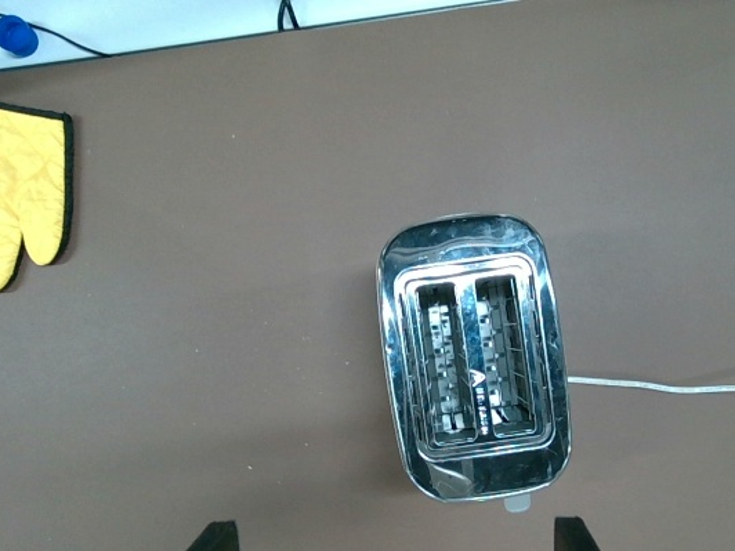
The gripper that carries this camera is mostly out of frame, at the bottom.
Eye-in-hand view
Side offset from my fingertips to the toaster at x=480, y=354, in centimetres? right by 5.4 cm
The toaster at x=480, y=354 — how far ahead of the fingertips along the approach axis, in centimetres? 30.2 cm
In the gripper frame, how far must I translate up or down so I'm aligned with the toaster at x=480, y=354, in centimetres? up by 0.7 cm
